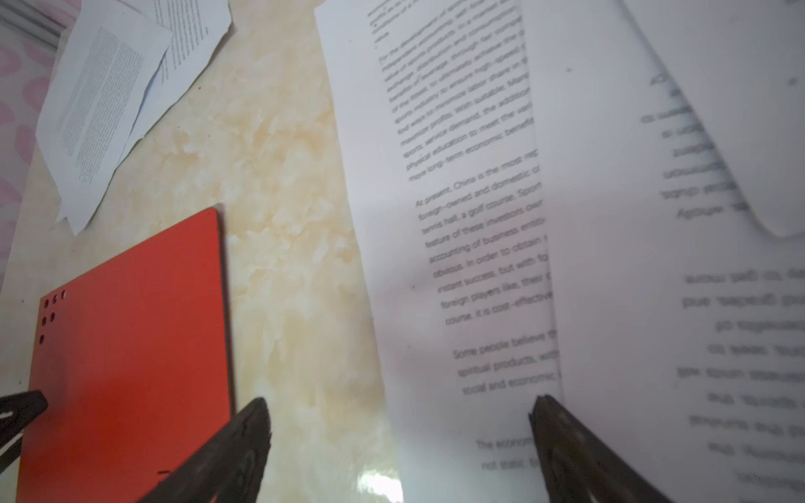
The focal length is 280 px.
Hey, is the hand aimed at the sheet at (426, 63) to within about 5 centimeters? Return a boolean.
False
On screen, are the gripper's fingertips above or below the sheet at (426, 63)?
Below
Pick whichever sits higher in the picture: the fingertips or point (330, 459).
The fingertips
